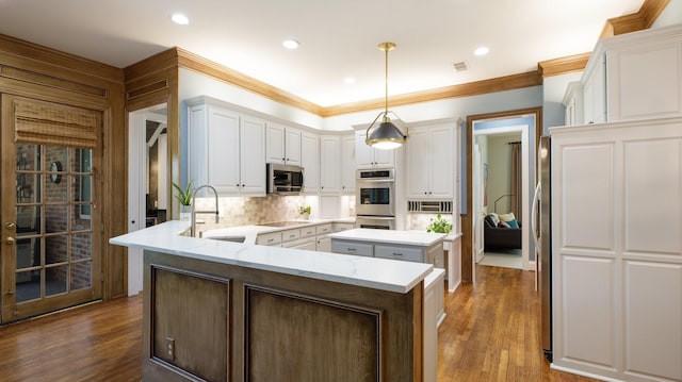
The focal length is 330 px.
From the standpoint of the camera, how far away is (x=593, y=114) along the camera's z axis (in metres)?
2.93

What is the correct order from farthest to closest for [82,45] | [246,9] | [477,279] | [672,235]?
[477,279] > [82,45] > [246,9] > [672,235]

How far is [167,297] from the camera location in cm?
211

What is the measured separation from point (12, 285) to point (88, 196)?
1.14 metres

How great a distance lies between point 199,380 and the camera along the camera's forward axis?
1917mm

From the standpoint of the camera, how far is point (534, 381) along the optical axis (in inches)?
91.7

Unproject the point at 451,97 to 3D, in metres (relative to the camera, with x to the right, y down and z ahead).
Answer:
(1.70, -1.45, 5.12)

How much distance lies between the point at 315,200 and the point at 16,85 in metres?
4.05

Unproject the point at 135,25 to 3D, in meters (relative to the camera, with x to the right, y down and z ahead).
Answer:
(-1.93, -1.57, 3.12)

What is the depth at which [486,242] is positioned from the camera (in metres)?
7.19

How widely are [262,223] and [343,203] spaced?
1.64 meters

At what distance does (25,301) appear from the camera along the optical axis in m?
3.44

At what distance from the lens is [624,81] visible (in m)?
2.35

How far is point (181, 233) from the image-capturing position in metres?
2.54

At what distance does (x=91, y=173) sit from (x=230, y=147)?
5.49ft

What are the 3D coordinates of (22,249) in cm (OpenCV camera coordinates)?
(-334, 62, 348)

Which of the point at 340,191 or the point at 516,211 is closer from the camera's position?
the point at 340,191

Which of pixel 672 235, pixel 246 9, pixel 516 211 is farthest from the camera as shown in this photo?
pixel 516 211

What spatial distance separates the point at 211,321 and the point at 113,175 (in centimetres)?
320

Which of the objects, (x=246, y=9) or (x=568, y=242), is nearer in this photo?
(x=568, y=242)

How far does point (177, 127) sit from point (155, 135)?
2.85 metres

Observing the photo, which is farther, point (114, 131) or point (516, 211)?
point (516, 211)

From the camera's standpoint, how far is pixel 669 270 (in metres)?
2.14
